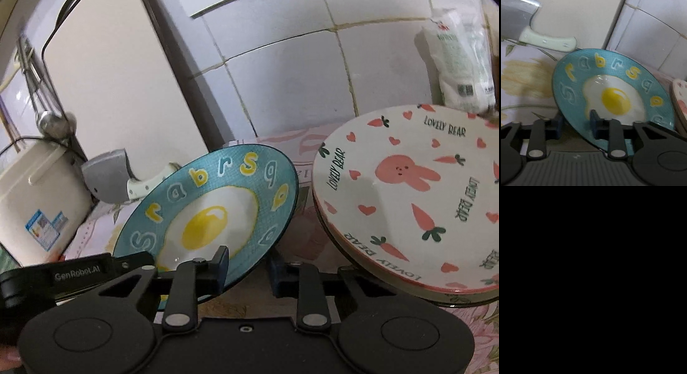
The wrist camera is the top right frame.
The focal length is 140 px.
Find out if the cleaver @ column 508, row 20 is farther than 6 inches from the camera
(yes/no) Yes
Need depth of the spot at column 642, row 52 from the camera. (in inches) Around 14 inches
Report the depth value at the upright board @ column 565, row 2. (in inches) Around 9 inches
